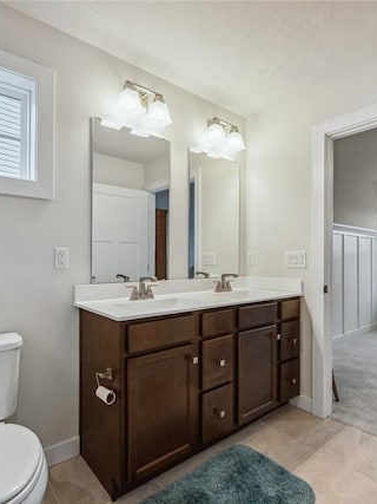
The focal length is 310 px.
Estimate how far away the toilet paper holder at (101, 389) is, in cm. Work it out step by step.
Edges: (106, 368), (112, 405)
Physical span ≈ 17.4 cm
Span in the image = √((112 - 106)² + (405 - 368)²) = 37 px
Distance from the camera = focal length · physical span / span in the image = 310 · 17.4 / 37 = 145.8 cm
